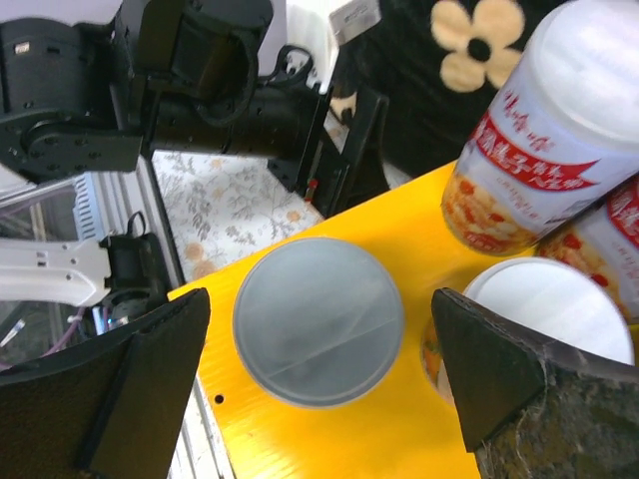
Query: the white-lidded can seen at (318, 319), width
In centimetres, please.
Result: About 6.8 centimetres.
Query: If I'm looking through this camera, how far away is the white-lidded can seen at (318, 319)? In centimetres, please.
Result: About 15.3 centimetres.
